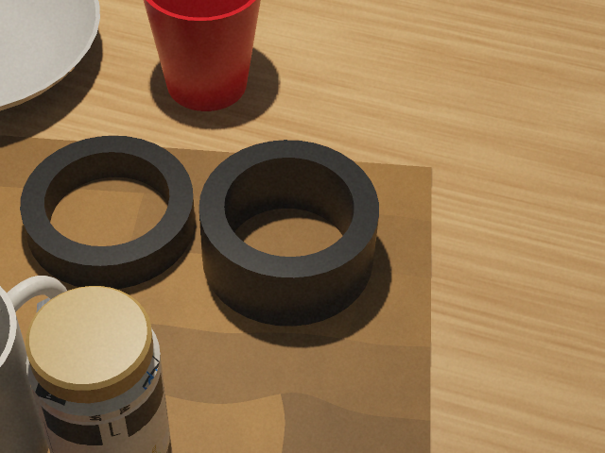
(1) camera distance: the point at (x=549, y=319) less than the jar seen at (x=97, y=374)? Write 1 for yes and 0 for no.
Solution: 0
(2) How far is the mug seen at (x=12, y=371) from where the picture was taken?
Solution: 0.540 metres.
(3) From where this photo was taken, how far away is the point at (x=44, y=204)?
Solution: That's 0.700 metres.
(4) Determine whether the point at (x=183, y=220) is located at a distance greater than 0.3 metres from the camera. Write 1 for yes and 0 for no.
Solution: 1
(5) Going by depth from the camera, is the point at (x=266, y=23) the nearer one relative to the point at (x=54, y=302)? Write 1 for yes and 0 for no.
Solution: 0
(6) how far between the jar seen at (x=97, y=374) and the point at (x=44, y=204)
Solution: Roughly 0.220 metres in a straight line.
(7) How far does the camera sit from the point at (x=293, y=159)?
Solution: 0.696 metres or so.
